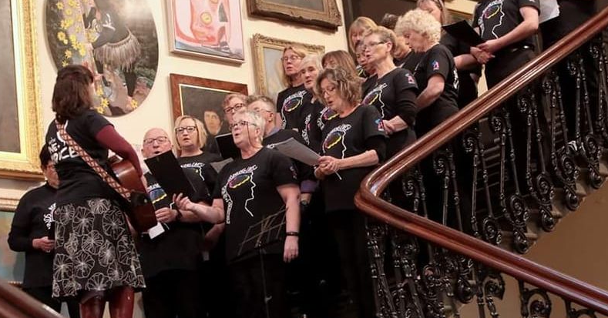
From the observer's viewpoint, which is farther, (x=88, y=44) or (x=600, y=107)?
(x=88, y=44)

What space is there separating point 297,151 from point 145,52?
2.81 metres

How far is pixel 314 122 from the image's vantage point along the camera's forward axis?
702 centimetres

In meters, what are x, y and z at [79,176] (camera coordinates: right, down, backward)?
(-1.04, 0.08, -5.60)

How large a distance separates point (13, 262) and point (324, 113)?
7.12ft

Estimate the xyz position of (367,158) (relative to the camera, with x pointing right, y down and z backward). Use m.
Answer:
(0.32, 0.00, -6.09)

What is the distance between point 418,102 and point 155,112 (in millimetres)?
2379

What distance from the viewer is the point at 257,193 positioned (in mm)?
6371

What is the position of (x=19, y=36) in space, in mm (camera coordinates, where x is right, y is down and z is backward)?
(-1865, -804, -7929)

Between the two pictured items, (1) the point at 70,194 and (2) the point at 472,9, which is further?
(2) the point at 472,9

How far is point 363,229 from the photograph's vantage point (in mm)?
5956

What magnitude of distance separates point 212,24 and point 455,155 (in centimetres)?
299

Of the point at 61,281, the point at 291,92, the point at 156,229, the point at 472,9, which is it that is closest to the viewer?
the point at 61,281

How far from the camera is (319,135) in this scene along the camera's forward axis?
6.99 m

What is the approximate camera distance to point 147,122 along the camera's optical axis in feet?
27.3

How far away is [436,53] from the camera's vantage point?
21.9 ft

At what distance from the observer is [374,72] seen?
6.78m

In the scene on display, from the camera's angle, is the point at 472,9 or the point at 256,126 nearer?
the point at 256,126

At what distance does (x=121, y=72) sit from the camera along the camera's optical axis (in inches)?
327

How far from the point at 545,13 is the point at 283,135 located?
1748mm

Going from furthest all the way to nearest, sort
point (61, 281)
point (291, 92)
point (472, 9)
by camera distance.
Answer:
point (472, 9) > point (291, 92) > point (61, 281)

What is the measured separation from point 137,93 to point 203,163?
1.49m

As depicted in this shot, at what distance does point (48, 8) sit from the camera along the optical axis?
8137 millimetres
